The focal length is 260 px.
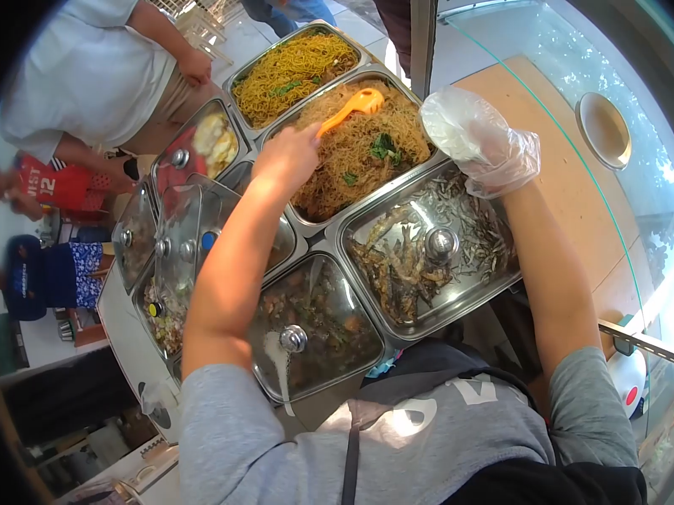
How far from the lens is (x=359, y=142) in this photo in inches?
16.25

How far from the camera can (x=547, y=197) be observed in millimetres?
430

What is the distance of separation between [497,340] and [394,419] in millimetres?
1147

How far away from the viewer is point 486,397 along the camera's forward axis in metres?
0.16

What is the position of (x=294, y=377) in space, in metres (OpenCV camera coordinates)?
(-0.097, 0.265, 0.505)

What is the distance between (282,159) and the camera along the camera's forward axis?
0.30m

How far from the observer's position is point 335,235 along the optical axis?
460mm

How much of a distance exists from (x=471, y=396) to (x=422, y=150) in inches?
15.08

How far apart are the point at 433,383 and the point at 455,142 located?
0.28 m

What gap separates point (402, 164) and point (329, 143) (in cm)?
13.6

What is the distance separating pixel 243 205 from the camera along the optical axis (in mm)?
292

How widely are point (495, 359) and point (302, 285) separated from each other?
1.11 meters

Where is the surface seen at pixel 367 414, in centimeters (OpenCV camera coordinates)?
(2.6, 15.4, 21.0)

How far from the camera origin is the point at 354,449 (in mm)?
174

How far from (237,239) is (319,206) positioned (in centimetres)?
23.2

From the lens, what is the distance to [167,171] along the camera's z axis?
23.40 inches

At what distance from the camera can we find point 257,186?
0.976 feet

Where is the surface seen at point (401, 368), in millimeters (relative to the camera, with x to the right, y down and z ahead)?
(115, 211, 429)
